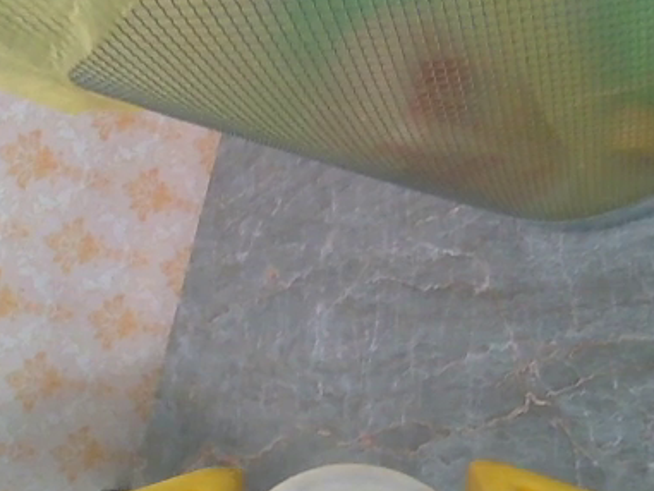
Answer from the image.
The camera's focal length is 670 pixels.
From this vantage point, how far off is the bin @ (x=455, y=9)?
[A] 313 mm
[B] 173 mm
[C] 95 mm
B

Please tell me the depth of pixel (x=150, y=200) as seen from the camera.
[A] 364 mm
[B] 736 mm
B

Check: pixel (x=436, y=88) nearer than 300 mm to camera?
[A] Yes
[B] No
A

Pixel (x=558, y=292) vs pixel (x=42, y=162): is the first one nearer the camera?
[A] Yes
[B] No
A

Determine the distance from pixel (x=227, y=368) to the bin @ (x=455, y=9).
[A] 443 mm
[B] 691 mm
A

